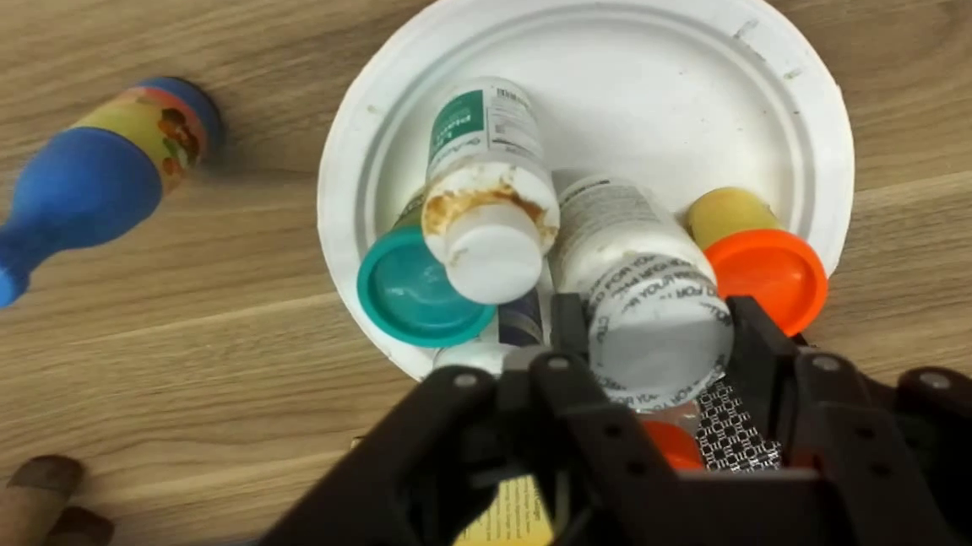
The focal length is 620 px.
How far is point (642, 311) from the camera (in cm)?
15.5
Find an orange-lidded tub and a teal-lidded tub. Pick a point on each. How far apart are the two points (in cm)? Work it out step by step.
Orange-lidded tub: at (763, 272), depth ≈ 23.2 cm
Teal-lidded tub: at (425, 290), depth ≈ 22.6 cm
Offset across the image ≈ 12.6 cm
Depth offset = 23.2 - 22.6 = 0.6 cm
Distance = sqrt(offset across the image^2 + depth offset^2) = sqrt(12.6^2 + 0.6^2) = 12.6 cm
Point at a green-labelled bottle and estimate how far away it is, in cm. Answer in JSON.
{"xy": [491, 187], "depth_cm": 17.7}
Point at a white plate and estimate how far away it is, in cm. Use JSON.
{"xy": [659, 84], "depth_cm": 24.2}
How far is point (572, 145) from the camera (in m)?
0.255
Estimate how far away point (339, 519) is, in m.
0.084
